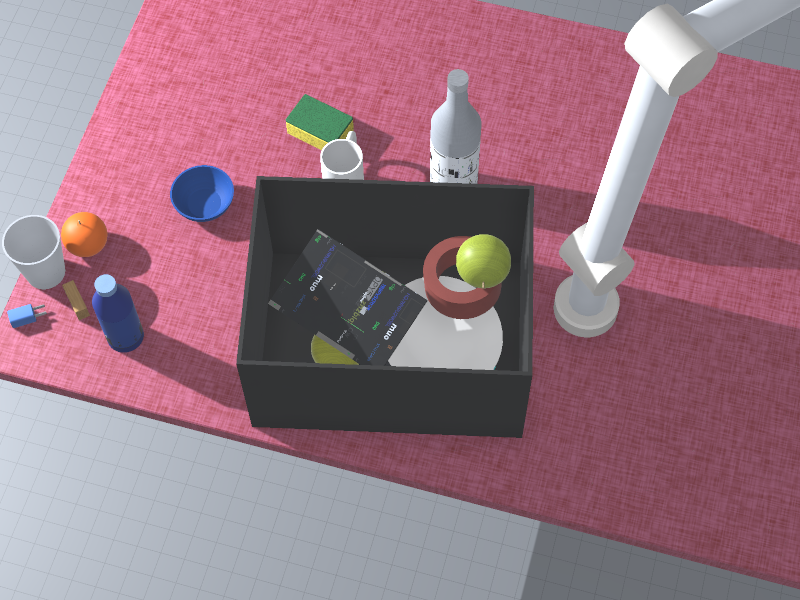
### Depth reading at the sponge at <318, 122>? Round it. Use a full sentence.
The range from the camera to the sponge at <318, 122> is 2.4 meters.

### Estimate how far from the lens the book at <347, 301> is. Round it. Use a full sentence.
The z-distance from the camera to the book at <347, 301> is 2.1 meters.

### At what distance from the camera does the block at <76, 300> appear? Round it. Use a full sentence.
From the lens, the block at <76, 300> is about 2.3 meters away.

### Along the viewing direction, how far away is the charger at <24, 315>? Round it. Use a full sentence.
By my estimate, the charger at <24, 315> is 2.3 meters from the camera.

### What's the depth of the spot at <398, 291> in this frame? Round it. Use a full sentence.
The estimated depth of the spot at <398, 291> from the camera is 2.1 meters.

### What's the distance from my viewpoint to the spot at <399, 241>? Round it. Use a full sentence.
The spot at <399, 241> lies at roughly 2.3 meters from the camera.

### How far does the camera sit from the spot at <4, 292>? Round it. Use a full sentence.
The range from the camera to the spot at <4, 292> is 3.2 meters.

